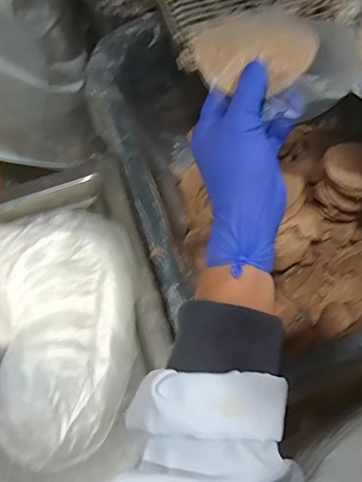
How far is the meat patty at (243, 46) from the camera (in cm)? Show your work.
Opposite edges: (193, 60), (319, 45)
Real size ~ 9.3 cm
Apparent size = sqrt((319 - 193)**2 + (60 - 45)**2) = 127 px
Focal length ~ 430 px
Depth = focal length * real size / apparent size = 430 * 9.3 / 127 = 31.5 cm
